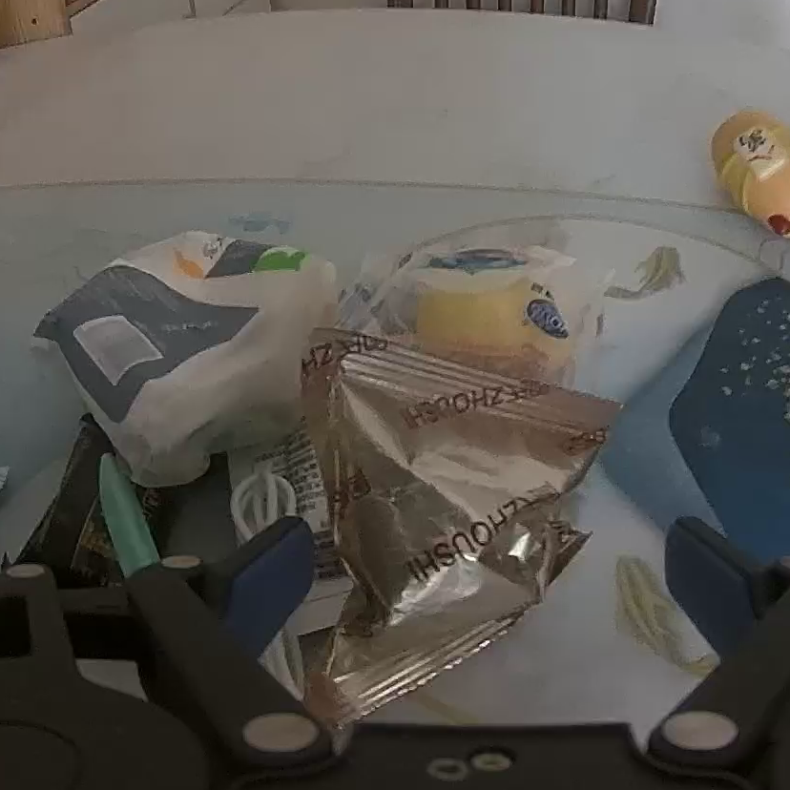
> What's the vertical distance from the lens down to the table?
Approximately 194 millimetres
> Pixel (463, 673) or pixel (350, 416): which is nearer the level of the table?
Pixel (463, 673)
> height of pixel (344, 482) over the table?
Approximately 52 millimetres
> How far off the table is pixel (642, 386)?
Approximately 0 millimetres
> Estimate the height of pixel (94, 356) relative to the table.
Approximately 58 millimetres
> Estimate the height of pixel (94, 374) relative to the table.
Approximately 57 millimetres
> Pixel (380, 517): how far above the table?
Approximately 47 millimetres
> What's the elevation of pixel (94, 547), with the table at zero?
Approximately 27 millimetres
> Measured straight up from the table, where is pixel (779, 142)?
Approximately 47 millimetres
